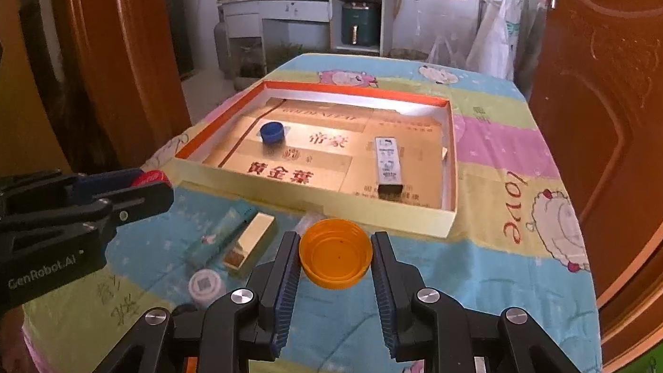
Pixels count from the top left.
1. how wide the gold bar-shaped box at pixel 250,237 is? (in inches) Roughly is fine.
1
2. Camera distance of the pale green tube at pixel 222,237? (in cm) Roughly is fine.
24
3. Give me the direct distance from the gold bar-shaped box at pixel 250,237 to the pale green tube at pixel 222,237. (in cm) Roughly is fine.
3
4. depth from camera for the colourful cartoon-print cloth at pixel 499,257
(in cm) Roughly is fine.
22
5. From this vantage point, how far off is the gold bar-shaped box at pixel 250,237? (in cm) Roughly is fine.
23
